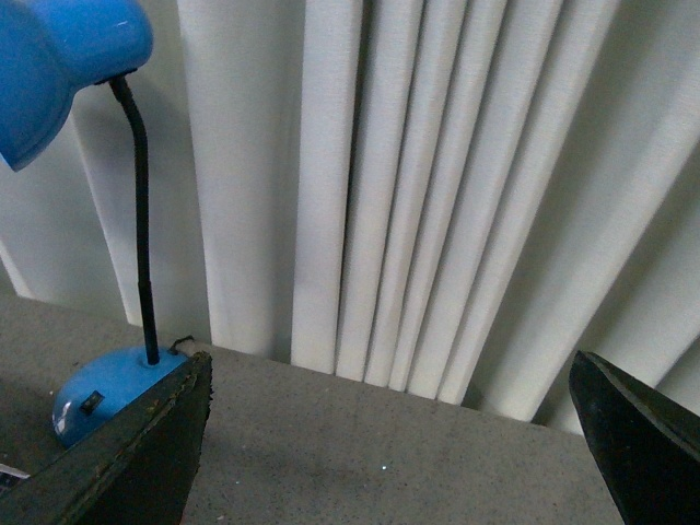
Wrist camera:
Is the spot at pixel x=196, y=370 farther from the camera than the spot at pixel x=438, y=82, or is it the other way around?
[A] the spot at pixel x=196, y=370
[B] the spot at pixel x=438, y=82
Answer: B
how about the spot at pixel x=207, y=486, is it farther than 20 cm from the camera
[A] Yes
[B] No
Answer: A
is the spot at pixel x=399, y=116 nearer to camera compared to the spot at pixel x=208, y=473
[A] No
[B] Yes
Answer: B
Looking at this photo, what's the depth of the spot at pixel x=561, y=218?
[A] 37.7 cm
[B] 17.2 cm
Answer: A
Depth of the spot at pixel x=478, y=241 from the viewer?
[A] 11.7 cm
[B] 25.0 cm
[C] 36.5 cm
[D] 17.1 cm
Answer: C
Give the 3D distance separating the spot at pixel x=196, y=370 and the spot at pixel x=208, y=473.
[A] 56.1 cm
[B] 37.3 cm
Answer: B
